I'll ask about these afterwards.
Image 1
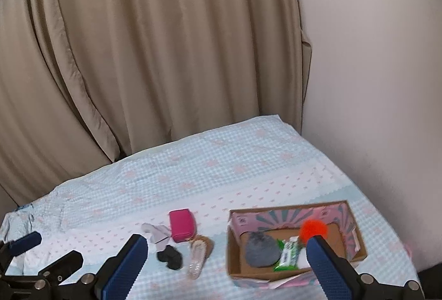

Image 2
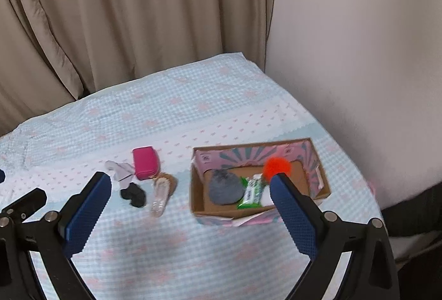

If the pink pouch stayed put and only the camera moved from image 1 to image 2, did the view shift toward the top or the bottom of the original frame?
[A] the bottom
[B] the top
A
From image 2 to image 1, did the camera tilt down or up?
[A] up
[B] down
A
